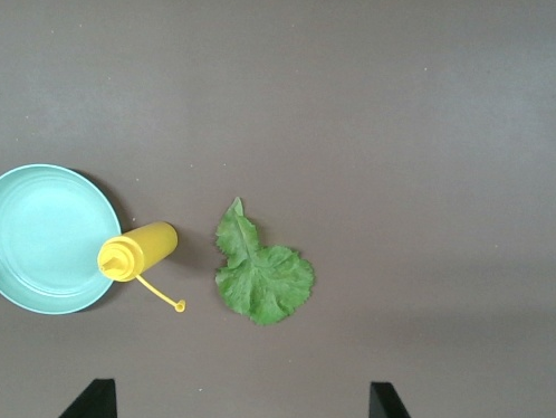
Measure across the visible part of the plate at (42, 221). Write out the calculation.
Real size ≈ 19.6 cm
Opposite edges: (32, 310), (57, 167)
Apparent size = √((57 − 32)² + (310 − 167)²) = 145 px
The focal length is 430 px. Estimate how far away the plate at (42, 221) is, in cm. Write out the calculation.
Depth = focal length × real size / apparent size = 430 × 19.6 / 145 = 58.1 cm
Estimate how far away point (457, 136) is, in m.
0.542
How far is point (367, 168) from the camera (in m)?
0.553
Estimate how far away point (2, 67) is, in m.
0.550
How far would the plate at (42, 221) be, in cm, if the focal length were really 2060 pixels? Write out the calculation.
Depth = focal length × real size / apparent size = 2060 × 19.6 / 145 = 278.5 cm
